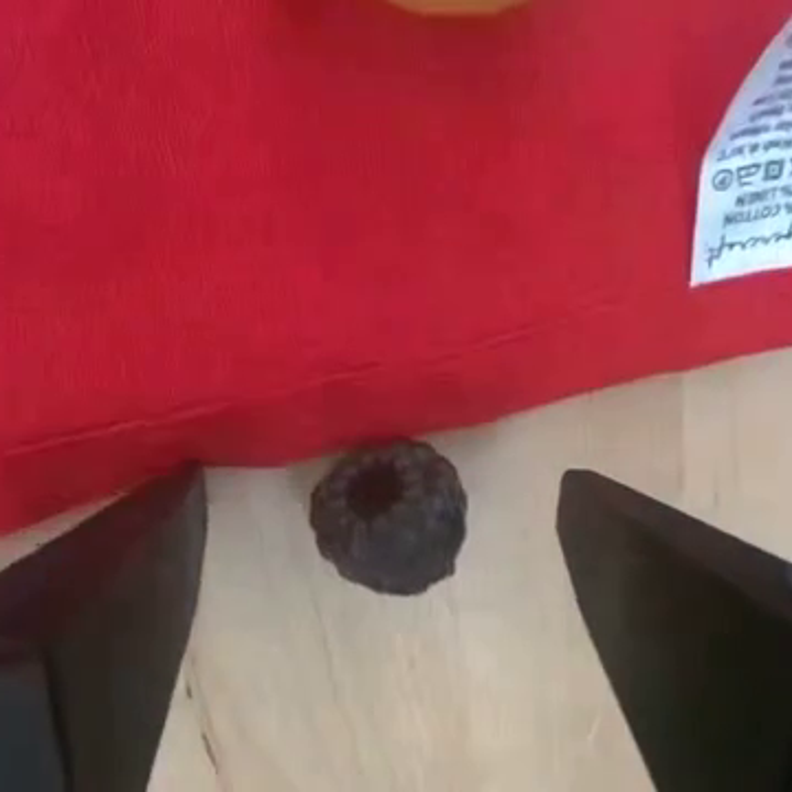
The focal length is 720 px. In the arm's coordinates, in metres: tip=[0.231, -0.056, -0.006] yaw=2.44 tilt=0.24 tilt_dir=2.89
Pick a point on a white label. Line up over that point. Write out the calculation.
White label: pixel (784, 133)
Spot straight below the gripper: (386, 516)
Offset right in the image ≈ 0.062 m
Offset up in the image ≈ 0.057 m
Image right, in the arm's axes = (cos(yaw), sin(yaw)) = (cos(2.44), sin(2.44)) = (-0.764, 0.645)
Image up, in the arm's axes = (-sin(yaw), cos(yaw)) = (-0.645, -0.764)
Move = offset right · image right + offset up · image up = 0.062 · (-0.764, 0.645) + 0.057 · (-0.645, -0.764) = (-0.084, -0.004) m
New position = tip + move = (0.231, -0.056) + (-0.084, -0.004) = (0.147, -0.060) m
Length of the move = √((-0.084)² + (-0.004)²) = 0.084 m
Lined up before the move (within 0.02 m)? 0.084 ≥ 0.02, so no
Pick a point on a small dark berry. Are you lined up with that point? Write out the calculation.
Small dark berry: pixel (386, 515)
Spot straight below the gripper: (386, 516)
Offset right in the image ≈ -0.003 m
Offset up in the image ≈ 0.003 m
Image right, in the arm's axes = (cos(yaw), sin(yaw)) = (cos(2.44), sin(2.44)) = (-0.764, 0.645)
Image up, in the arm's axes = (-sin(yaw), cos(yaw)) = (-0.645, -0.764)
Move = offset right · image right + offset up · image up = -0.003 · (-0.764, 0.645) + 0.003 · (-0.645, -0.764) = (0.000, -0.004) m
New position = tip + move = (0.231, -0.056) + (0.000, -0.004) = (0.231, -0.060) m
Length of the move = √(0.000² + (-0.004)²) = 0.004 m
Lined up (within 0.02 m)? 0.004 < 0.02, so yes
